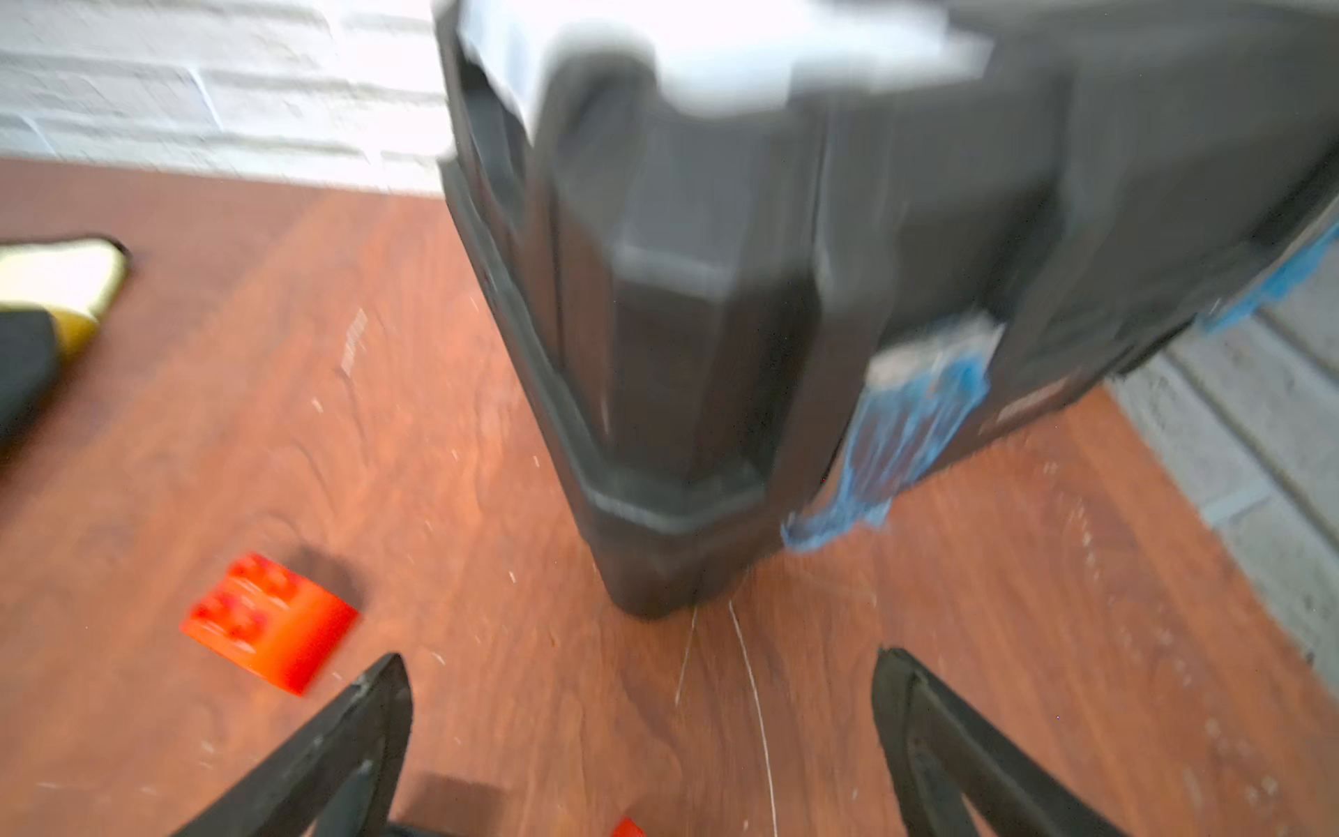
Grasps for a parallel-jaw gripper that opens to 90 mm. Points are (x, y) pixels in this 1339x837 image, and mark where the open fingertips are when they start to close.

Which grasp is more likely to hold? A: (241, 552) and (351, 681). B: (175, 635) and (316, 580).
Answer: A

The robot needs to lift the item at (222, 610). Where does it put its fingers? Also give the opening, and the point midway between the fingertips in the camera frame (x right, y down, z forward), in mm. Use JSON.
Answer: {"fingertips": [[218, 700], [333, 561]], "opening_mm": 54, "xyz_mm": [-147, 80, 189]}

